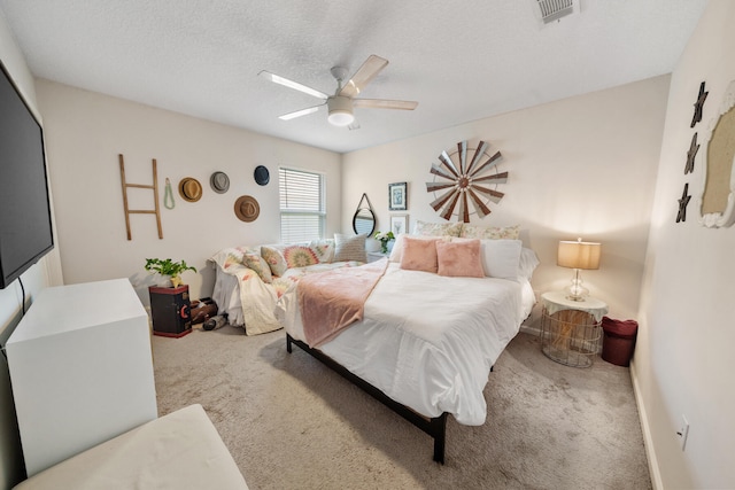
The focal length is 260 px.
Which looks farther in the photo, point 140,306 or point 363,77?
point 363,77

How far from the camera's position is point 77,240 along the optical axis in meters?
2.53

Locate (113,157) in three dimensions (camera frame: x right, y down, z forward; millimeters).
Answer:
(-2592, -890, 2656)

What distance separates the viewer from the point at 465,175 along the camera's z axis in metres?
3.29

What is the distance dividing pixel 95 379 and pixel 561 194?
3.56 metres

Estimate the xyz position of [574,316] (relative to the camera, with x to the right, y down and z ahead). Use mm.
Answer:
(1912, 657, 2404)

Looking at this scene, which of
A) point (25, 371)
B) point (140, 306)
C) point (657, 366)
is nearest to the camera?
point (25, 371)

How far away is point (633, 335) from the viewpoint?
2227 millimetres

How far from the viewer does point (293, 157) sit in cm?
412

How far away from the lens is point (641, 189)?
7.48ft

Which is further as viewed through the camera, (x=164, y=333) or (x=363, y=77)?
(x=164, y=333)

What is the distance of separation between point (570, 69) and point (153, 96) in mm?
3792

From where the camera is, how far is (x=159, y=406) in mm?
1739

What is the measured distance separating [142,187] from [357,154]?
3.00 m

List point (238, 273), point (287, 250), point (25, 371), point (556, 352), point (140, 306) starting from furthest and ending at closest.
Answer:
1. point (287, 250)
2. point (238, 273)
3. point (556, 352)
4. point (140, 306)
5. point (25, 371)

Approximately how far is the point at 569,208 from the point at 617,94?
104 cm

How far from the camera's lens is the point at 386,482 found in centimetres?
126

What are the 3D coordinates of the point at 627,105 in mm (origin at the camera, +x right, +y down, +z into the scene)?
(2283, -1229, 2287)

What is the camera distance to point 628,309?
7.87ft

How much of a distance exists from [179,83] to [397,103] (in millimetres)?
1963

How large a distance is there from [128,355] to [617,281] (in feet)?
11.6

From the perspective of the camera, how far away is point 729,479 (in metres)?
0.73

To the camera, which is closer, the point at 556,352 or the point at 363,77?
the point at 363,77
